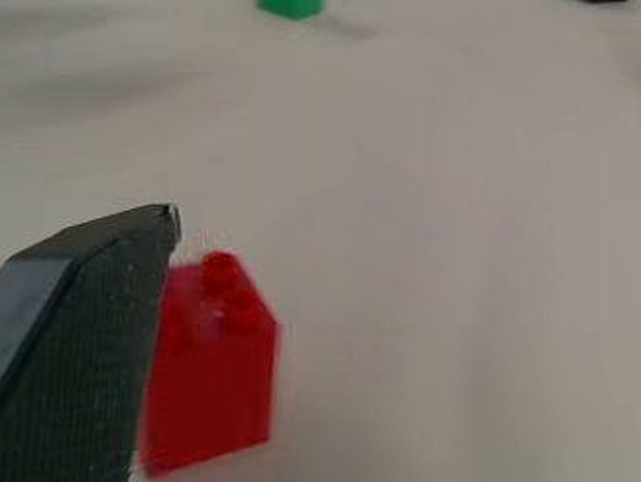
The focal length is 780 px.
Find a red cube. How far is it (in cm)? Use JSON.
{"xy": [209, 398], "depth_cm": 18.3}
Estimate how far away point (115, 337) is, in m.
0.081
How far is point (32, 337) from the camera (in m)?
0.065
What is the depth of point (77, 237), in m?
0.084
